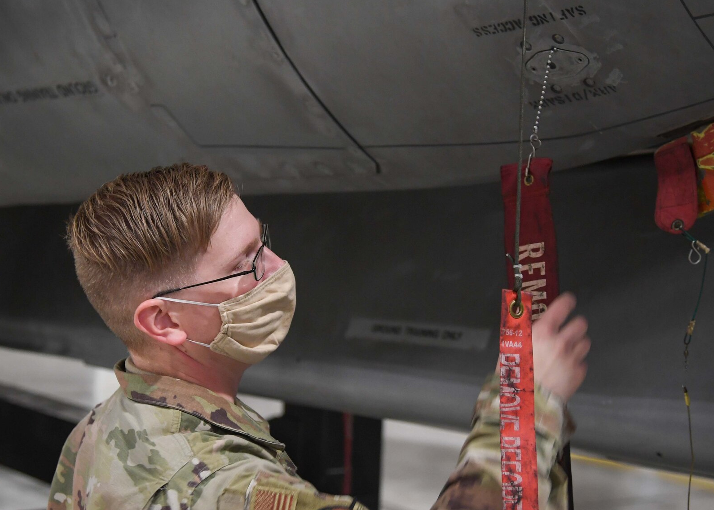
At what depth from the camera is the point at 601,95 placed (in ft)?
5.08

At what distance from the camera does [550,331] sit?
3.38ft

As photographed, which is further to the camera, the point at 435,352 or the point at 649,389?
the point at 435,352

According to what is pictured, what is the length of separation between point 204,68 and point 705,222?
4.01 feet

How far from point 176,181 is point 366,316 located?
1.45m

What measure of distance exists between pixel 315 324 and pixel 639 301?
107 cm

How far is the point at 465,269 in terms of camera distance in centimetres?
227

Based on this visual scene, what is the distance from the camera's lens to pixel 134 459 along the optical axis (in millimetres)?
967

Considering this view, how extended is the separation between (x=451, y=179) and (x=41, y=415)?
11.1 feet

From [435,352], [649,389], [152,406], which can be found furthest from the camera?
[435,352]

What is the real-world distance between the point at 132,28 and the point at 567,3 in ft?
3.67

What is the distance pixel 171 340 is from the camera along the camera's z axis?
107cm

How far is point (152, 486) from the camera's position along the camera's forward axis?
0.94 m

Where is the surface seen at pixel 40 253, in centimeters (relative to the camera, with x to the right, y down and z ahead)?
(-148, 0, 370)

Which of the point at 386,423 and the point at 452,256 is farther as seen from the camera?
the point at 386,423

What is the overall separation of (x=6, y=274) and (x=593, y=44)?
320 centimetres

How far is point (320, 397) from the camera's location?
2490 mm

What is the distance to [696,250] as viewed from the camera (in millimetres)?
1728

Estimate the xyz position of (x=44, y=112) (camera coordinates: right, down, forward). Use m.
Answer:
(-0.97, -0.44, 2.48)

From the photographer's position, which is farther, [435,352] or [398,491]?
[398,491]

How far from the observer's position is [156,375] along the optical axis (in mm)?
1087

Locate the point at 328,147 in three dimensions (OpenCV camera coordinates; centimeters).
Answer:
(-7, -28, 204)

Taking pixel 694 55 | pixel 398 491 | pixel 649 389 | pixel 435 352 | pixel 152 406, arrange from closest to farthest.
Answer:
pixel 152 406, pixel 694 55, pixel 649 389, pixel 435 352, pixel 398 491
